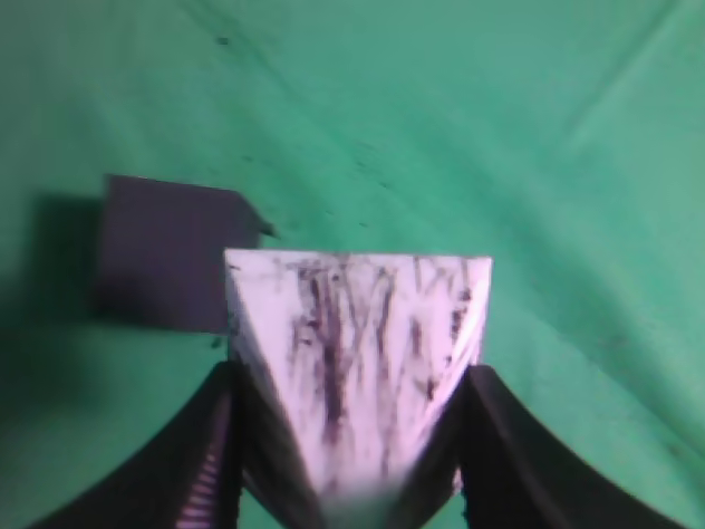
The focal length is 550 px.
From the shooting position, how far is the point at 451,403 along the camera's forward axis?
0.335 ft

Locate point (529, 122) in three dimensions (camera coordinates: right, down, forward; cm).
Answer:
(9.8, -7.9, 30.1)

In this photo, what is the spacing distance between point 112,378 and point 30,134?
140 millimetres

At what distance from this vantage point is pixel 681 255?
29.7cm

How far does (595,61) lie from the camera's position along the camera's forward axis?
308 mm

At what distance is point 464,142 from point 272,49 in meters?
0.12

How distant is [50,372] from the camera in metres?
0.28

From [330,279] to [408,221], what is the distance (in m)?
0.19

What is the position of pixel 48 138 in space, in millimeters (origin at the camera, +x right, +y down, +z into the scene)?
(-165, -68, 298)

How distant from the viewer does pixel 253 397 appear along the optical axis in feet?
0.33

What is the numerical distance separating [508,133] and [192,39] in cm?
18.4

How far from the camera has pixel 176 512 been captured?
0.07 m

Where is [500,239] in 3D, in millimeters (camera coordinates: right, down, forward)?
(79, -13, 292)

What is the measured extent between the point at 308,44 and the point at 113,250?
6.37 inches

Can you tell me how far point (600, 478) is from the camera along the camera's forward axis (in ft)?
0.26

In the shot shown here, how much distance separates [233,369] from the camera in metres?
0.11

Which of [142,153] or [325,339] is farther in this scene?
[142,153]

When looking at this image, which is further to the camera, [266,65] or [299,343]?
[266,65]

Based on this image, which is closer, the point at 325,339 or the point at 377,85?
the point at 325,339

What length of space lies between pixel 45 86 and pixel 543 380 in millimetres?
312

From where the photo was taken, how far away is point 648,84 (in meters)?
0.31
